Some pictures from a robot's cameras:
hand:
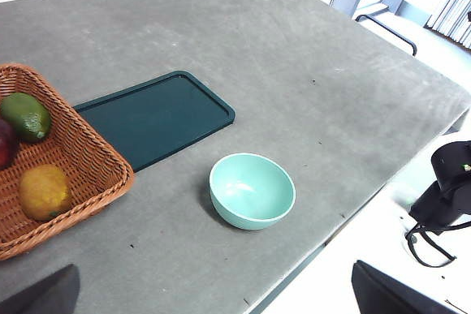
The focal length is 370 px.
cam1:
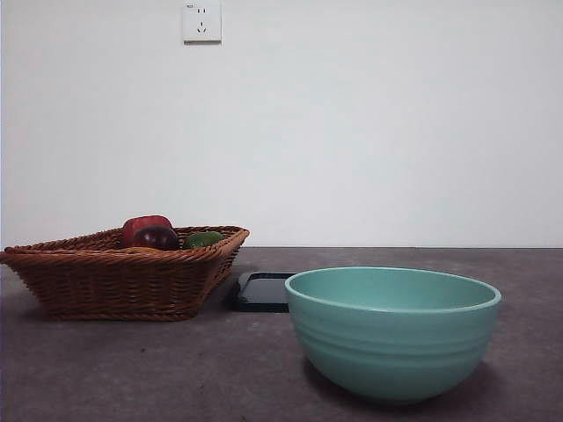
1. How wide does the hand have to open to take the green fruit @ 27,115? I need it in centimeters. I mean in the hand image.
approx. 5.0 cm
